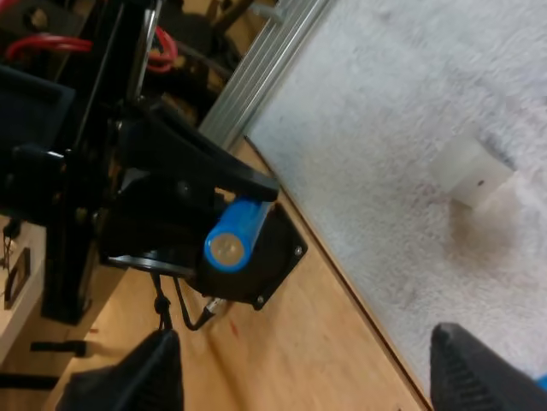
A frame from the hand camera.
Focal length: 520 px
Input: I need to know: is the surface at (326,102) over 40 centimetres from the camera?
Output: yes
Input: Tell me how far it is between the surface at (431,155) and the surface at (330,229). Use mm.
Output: Straight line: 120 millimetres.
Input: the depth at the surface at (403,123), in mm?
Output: About 463 millimetres.
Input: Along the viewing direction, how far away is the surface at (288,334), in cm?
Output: It's 50.7 centimetres away.
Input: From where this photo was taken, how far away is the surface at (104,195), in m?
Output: It's about 0.227 metres away.
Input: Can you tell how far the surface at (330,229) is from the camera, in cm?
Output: 49.8 centimetres from the camera.
